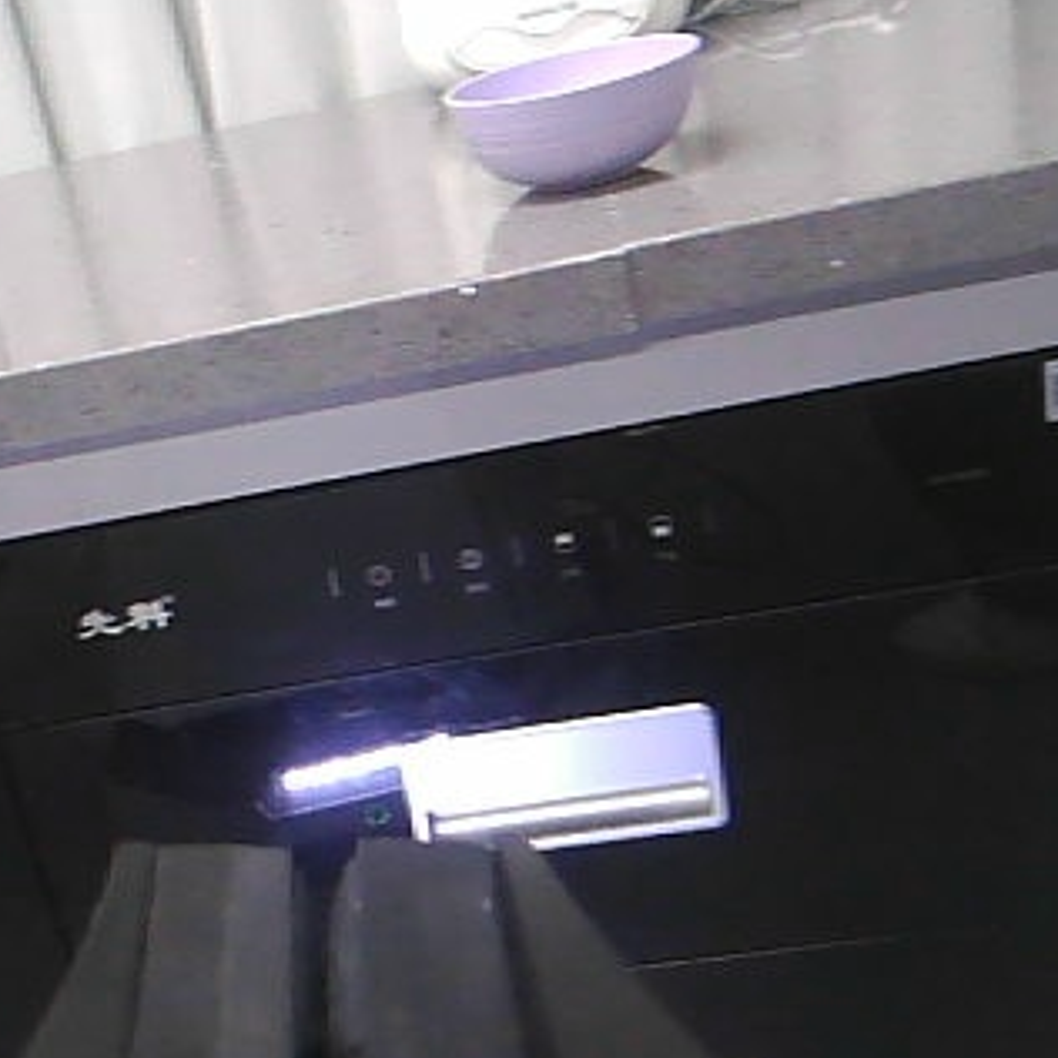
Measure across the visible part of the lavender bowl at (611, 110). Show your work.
Real span ≈ 11.3 cm
Edges: (471, 145), (692, 90)
Span in pixels = sqrt((692 - 471)^2 + (145 - 90)^2) = 228 px
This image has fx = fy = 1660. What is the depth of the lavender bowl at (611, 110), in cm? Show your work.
Depth = focal length * real span / span in pixels = 1660 * 11.3 / 228 = 82.3 cm
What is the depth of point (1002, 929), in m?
0.885
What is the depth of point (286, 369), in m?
0.788
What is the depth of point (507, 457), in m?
0.810
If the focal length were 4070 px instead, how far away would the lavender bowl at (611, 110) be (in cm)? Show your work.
Depth = focal length * real span / span in pixels = 4070 * 11.3 / 228 = 201.7 cm
